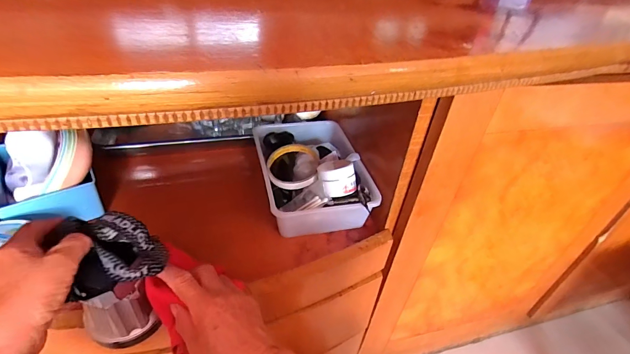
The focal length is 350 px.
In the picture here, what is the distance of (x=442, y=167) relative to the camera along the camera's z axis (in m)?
0.429

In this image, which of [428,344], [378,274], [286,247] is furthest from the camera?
[428,344]

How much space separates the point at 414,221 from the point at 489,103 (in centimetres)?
18.6

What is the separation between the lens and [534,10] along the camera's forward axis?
2.699 feet

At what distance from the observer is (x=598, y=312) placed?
0.898 metres

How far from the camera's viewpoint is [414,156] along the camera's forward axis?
17.38 inches

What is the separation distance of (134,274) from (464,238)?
0.466 m

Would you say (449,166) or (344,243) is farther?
(344,243)

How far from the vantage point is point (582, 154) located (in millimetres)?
481

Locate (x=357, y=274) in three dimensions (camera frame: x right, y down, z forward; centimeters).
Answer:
(6.2, 14.2, 50.4)

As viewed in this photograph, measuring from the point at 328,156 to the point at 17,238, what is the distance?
0.394 meters

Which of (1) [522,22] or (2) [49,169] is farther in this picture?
(1) [522,22]

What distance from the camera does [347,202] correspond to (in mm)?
499

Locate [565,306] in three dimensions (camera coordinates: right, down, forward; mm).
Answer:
(632, 327, 873)

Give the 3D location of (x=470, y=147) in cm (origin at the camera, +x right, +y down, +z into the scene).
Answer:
(18.8, -3.6, 41.9)

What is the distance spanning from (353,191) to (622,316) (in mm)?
921

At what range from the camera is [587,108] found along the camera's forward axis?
42.6cm

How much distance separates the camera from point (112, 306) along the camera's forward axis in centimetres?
32.6

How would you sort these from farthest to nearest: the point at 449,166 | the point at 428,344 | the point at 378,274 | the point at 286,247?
the point at 428,344
the point at 378,274
the point at 286,247
the point at 449,166

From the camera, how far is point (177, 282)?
325mm

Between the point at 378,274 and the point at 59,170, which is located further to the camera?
the point at 378,274

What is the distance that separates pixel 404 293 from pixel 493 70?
0.417m

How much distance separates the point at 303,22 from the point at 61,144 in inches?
19.73
